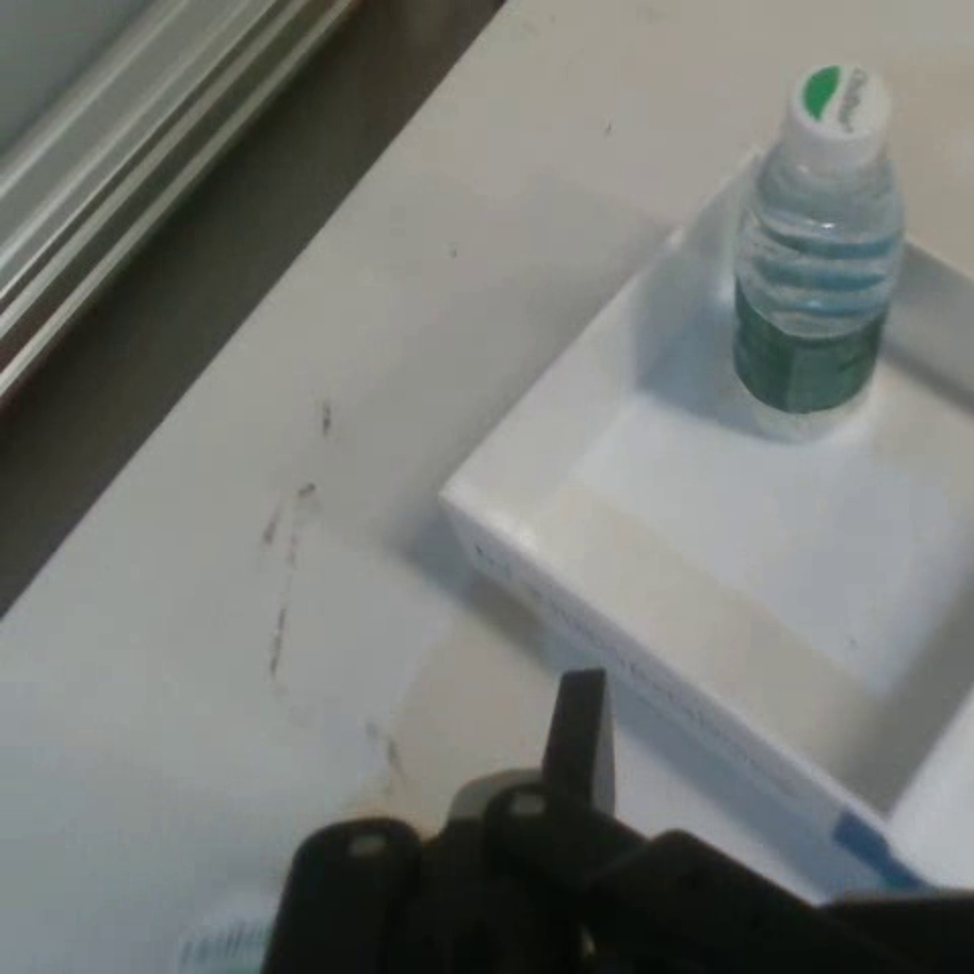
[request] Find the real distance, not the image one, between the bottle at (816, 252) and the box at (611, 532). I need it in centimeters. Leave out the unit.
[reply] 15.7
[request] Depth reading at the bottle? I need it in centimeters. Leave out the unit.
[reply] 42.4
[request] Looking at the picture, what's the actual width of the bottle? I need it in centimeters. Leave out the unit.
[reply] 5.8
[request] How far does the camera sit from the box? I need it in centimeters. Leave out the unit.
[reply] 51.9
